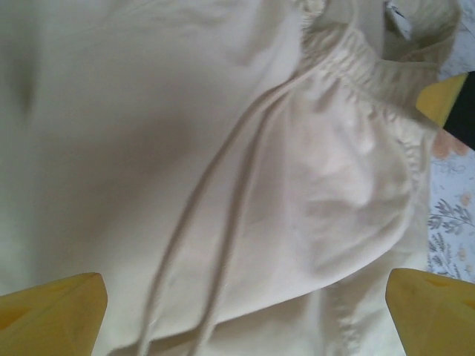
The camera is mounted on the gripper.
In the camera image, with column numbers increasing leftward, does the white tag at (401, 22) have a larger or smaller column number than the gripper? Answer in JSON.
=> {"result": "smaller"}
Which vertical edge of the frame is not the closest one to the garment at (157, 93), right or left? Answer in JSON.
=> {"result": "right"}
